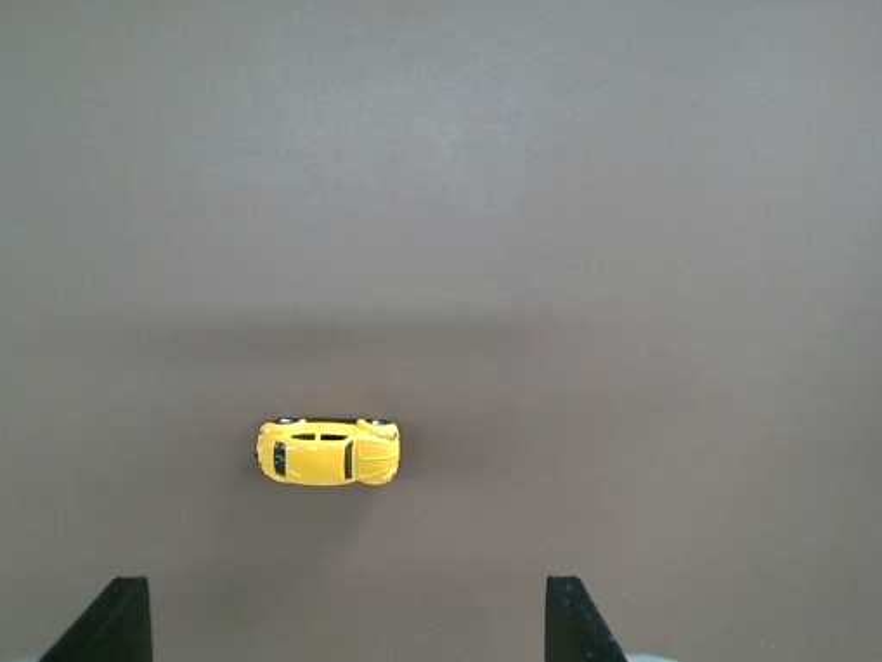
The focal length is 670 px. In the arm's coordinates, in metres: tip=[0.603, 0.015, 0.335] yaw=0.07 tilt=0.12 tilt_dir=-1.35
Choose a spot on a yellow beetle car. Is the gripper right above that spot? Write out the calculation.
Yellow beetle car: pixel (304, 451)
Spot straight below the gripper: (369, 325)
Error right in the image ~ -0.048 m
Error up in the image ~ -0.083 m
Image right, in the arm's axes = (cos(yaw), sin(yaw)) = (cos(0.07), sin(0.07)) = (0.998, 0.070)
Image up, in the arm's axes = (-sin(yaw), cos(yaw)) = (-0.070, 0.998)
Move = error right * image right + error up * image up = -0.048 * (0.998, 0.070) + (-0.083) * (-0.070, 0.998) = (-0.042, -0.086) m
Goal = tip + move = (0.603, 0.015) + (-0.042, -0.086) = (0.561, -0.071) m
Distance to move = sqrt((-0.042)**2 + (-0.086)**2) = 0.096 m
Lined up (within 0.02 m)? 0.096 >= 0.02, so no
